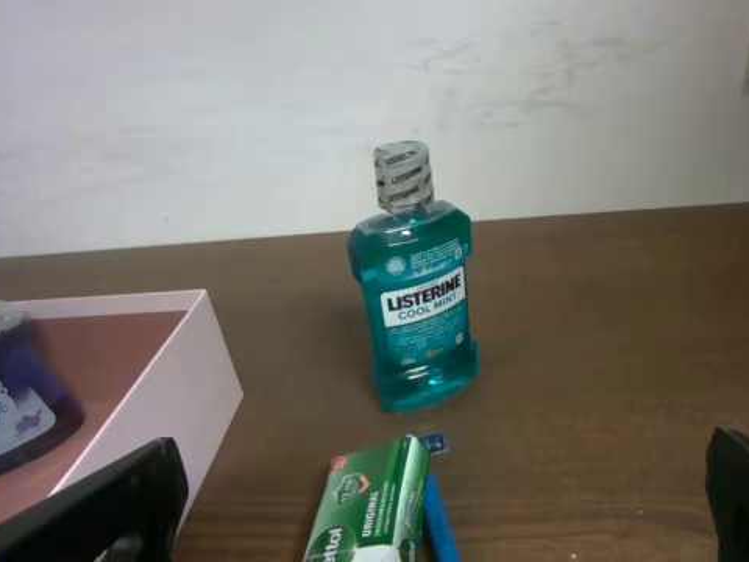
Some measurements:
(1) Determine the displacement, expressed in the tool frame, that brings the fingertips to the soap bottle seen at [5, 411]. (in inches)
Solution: left: 10.4 in, down: 5.2 in, forward: 6.9 in
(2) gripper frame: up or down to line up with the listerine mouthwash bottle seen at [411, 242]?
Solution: down
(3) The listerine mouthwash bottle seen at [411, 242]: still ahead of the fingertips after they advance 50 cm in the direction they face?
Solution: no
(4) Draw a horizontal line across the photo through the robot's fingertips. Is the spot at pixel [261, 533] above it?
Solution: no
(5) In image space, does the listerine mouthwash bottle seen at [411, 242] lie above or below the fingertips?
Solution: above
